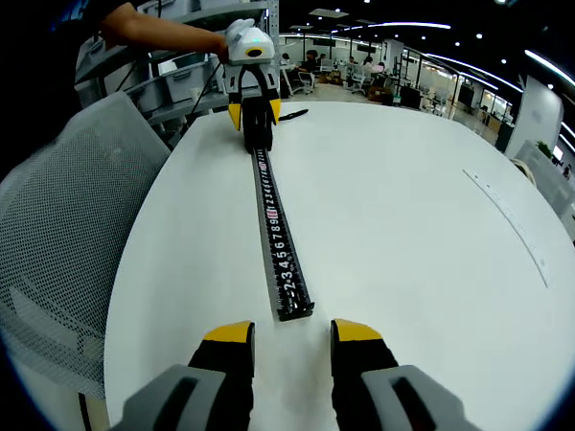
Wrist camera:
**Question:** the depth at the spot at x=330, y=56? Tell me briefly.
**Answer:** That's 444.6 cm.

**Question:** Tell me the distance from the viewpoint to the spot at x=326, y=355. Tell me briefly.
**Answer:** It's 11.2 cm away.

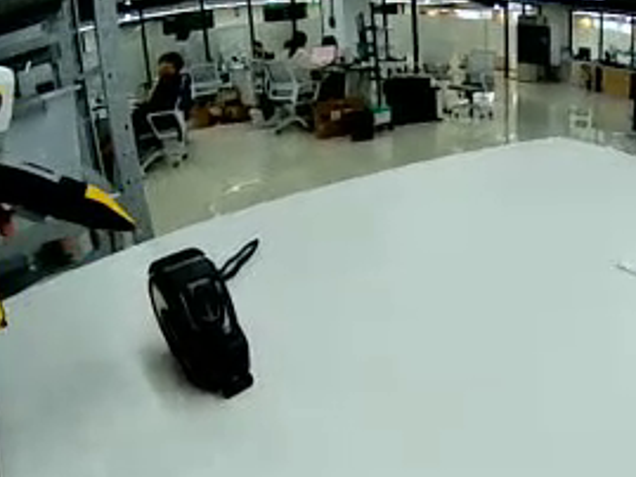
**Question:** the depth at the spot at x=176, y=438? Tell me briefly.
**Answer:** That's 29.1 cm.

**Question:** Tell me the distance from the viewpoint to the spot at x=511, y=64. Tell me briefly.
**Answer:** It's 593.1 cm away.

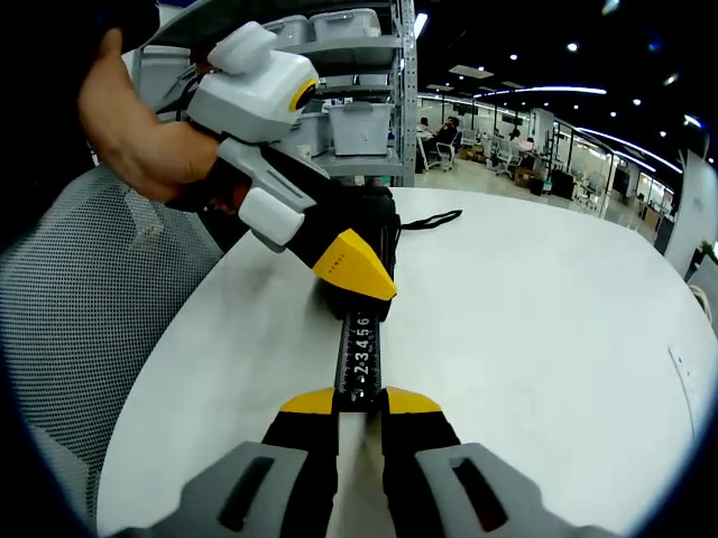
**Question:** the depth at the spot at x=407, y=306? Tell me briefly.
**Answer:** That's 18.4 cm.

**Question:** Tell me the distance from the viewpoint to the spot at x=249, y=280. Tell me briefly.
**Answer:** It's 21.7 cm away.

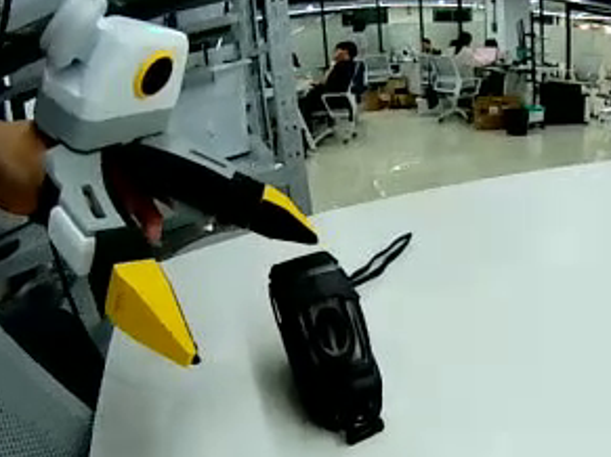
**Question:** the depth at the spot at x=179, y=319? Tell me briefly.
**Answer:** That's 16.8 cm.

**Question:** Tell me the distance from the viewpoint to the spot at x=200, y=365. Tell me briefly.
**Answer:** It's 32.3 cm away.

